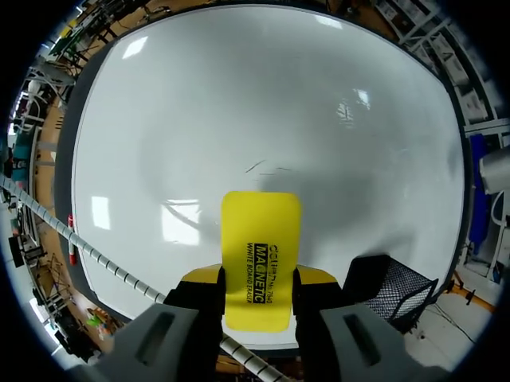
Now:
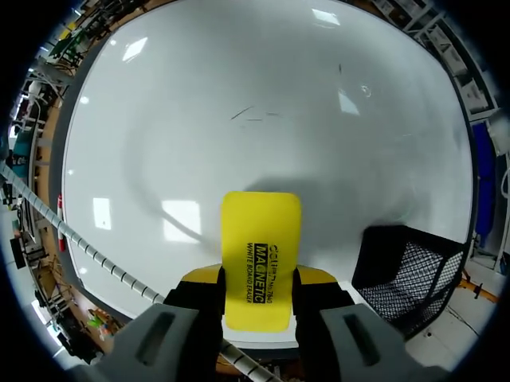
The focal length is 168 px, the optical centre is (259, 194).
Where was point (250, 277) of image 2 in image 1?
moved
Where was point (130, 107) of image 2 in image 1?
[143, 144]
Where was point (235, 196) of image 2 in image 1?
moved
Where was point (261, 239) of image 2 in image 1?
moved
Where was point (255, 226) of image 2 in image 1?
moved
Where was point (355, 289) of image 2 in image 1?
hidden
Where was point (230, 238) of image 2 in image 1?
moved
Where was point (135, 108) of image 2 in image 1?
[148, 146]
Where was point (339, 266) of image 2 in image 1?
hidden
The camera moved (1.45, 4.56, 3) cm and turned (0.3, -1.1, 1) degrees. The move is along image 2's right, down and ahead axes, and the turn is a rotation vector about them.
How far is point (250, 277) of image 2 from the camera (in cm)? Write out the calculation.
Same point in image 1: it moved, so can't triangulate
Depth by eye ≈ 9.1 cm
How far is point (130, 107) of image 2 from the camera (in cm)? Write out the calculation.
Same point in image 1: (143, 144)
Lens distortion: too large to triangulate
Depth by eye ≈ 13.6 cm
